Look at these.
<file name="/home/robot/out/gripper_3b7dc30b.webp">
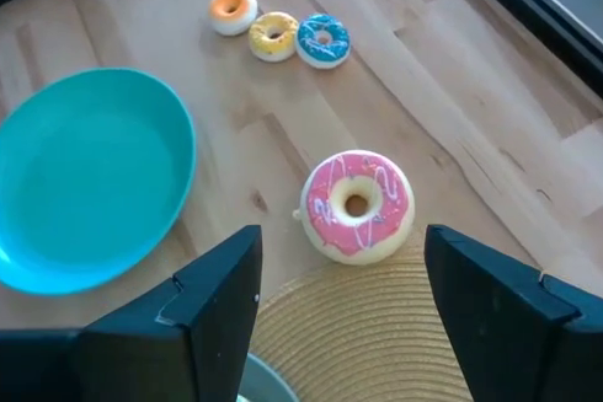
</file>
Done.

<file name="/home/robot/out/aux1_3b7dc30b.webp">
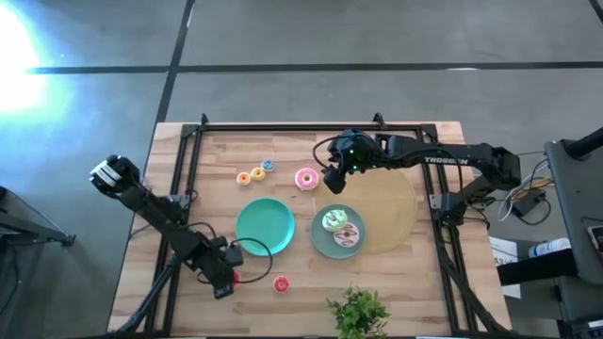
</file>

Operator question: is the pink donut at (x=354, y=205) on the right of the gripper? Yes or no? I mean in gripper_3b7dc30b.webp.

Yes.

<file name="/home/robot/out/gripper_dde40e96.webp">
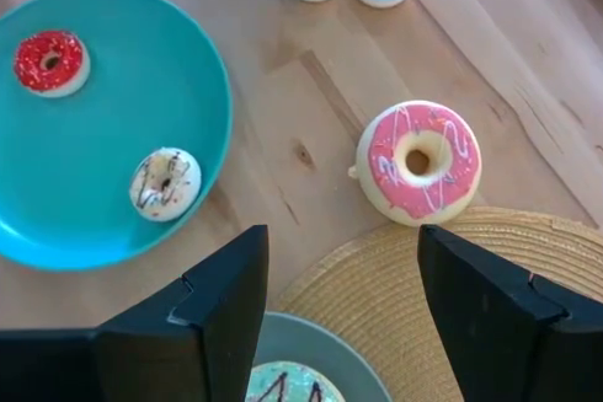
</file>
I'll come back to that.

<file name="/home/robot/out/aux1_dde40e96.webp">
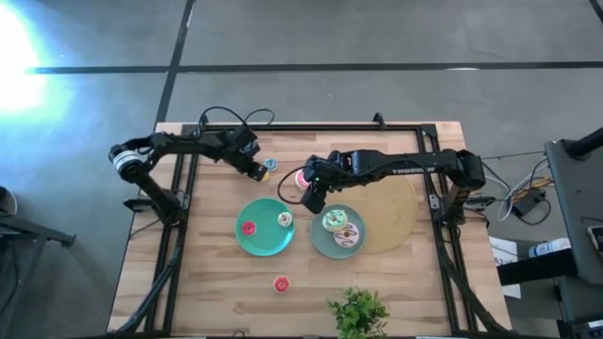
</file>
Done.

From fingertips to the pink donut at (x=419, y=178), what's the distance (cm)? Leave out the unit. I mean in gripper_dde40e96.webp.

16.1

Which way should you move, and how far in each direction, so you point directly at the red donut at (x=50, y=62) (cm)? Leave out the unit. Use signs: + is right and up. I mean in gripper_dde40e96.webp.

[-19.8, +3.5]

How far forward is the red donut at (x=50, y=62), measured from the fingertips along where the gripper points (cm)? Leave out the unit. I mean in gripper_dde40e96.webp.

19.8

